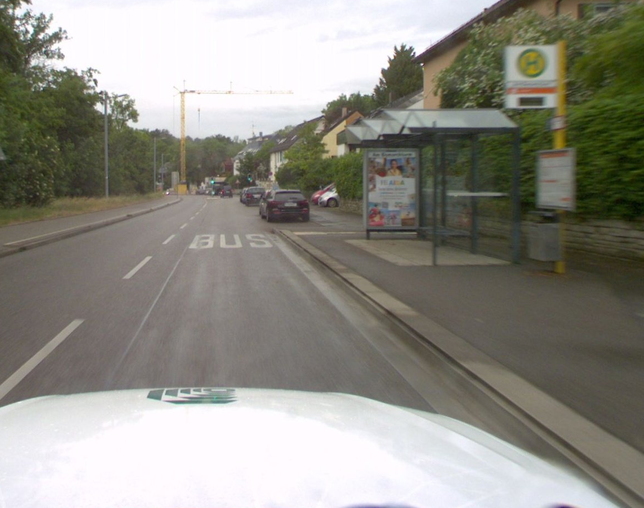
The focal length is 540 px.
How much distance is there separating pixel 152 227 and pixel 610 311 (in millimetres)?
17219

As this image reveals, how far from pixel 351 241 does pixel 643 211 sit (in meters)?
5.61

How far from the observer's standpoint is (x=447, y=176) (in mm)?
14491

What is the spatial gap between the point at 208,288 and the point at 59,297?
219 cm

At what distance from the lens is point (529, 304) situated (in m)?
6.84

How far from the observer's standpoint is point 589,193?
1166 centimetres

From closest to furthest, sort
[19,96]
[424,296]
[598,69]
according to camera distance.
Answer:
[424,296] < [598,69] < [19,96]

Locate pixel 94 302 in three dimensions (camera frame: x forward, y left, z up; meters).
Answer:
(6.68, 2.99, -0.67)

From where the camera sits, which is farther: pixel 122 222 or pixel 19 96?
pixel 19 96

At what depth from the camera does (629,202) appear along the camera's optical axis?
10713 millimetres

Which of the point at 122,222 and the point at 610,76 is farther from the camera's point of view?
the point at 122,222

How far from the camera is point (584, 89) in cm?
1291

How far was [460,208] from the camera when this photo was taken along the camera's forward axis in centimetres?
1471

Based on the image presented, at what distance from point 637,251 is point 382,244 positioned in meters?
4.52

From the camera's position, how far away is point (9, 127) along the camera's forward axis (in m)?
24.3

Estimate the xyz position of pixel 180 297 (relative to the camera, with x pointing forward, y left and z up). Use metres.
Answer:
(7.41, 2.02, -0.62)

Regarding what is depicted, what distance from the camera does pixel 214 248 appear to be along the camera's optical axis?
13.5m

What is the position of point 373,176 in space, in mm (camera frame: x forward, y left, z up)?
(14200, -1123, 1973)

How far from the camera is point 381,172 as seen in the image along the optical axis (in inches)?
561

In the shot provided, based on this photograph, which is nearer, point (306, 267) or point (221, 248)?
point (306, 267)

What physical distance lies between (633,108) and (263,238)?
9623mm

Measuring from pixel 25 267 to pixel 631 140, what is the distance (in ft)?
35.0

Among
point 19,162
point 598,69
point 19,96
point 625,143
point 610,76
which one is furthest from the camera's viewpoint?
point 19,96
